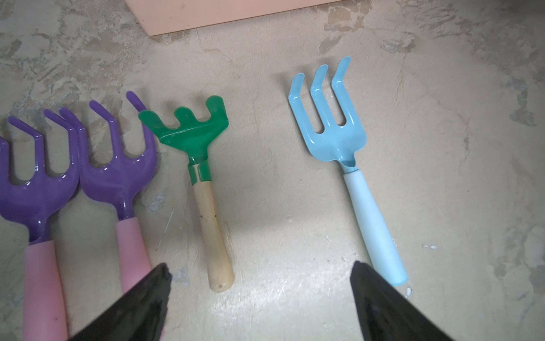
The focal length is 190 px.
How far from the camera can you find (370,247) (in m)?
0.183

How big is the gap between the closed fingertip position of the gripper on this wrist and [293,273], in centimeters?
10.7

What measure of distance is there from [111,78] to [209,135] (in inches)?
4.87

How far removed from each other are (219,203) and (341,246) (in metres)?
0.130

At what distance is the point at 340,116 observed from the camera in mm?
207

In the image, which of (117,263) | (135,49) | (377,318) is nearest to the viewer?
(377,318)

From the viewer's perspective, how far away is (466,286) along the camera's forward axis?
7.69 inches

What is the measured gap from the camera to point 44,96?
0.197 m

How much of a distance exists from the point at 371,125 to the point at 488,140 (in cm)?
13.7

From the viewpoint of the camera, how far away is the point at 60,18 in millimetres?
210

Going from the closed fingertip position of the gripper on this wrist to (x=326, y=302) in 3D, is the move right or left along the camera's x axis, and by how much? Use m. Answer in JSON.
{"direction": "right", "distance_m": 0.061}

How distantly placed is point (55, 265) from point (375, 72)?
36.4cm

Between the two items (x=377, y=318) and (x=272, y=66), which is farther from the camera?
(x=272, y=66)

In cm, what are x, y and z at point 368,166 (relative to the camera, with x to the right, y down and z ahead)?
(11.1, 0.0, 20.4)

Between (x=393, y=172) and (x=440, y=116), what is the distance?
0.281ft

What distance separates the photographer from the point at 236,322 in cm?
17.9

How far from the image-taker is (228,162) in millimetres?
198

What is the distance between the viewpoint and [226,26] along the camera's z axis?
0.217 m

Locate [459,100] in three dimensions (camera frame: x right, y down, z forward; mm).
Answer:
(225, -71, 220)

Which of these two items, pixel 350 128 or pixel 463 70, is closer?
pixel 350 128

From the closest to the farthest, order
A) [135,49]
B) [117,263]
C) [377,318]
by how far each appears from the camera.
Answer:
[377,318] → [117,263] → [135,49]

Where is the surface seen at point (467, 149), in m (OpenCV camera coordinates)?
(0.228, -0.017, 0.213)

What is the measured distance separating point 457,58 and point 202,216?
0.333 metres

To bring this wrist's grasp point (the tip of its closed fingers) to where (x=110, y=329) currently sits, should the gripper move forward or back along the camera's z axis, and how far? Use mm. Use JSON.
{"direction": "back", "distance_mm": 36}

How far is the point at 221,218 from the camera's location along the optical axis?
0.622 ft

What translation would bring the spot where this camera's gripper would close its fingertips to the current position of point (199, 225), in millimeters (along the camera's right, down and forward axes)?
(-64, 5, 93)

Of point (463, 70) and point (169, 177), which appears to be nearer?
point (169, 177)
